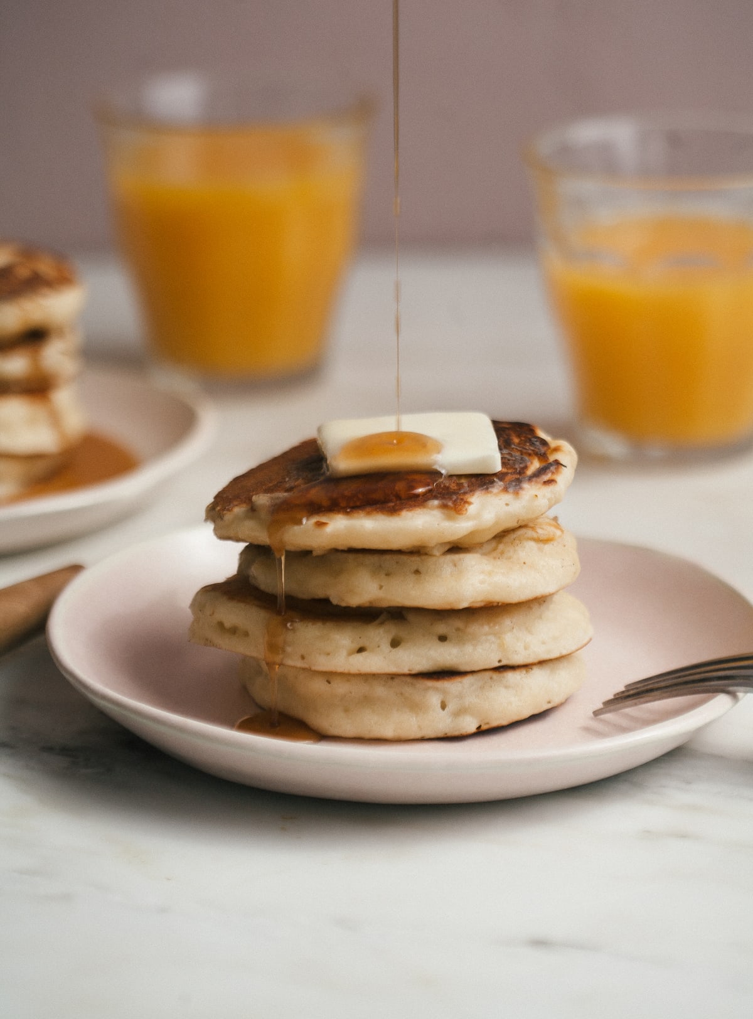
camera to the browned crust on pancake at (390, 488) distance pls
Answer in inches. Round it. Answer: Approximately 18 inches
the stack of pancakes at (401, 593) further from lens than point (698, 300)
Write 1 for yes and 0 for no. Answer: 0
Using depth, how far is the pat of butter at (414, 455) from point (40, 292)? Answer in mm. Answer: Approximately 252 millimetres
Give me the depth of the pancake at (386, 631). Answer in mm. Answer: Approximately 464 millimetres
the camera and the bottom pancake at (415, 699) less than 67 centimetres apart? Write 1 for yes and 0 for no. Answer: 1
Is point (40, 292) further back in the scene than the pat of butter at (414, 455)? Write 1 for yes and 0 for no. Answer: 1
